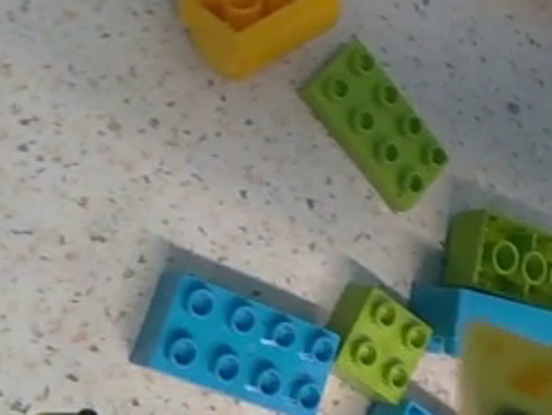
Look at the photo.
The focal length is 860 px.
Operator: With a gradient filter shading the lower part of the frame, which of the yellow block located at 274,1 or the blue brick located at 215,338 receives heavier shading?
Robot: The blue brick.
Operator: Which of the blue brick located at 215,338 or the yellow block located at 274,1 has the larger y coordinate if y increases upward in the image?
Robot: The yellow block.
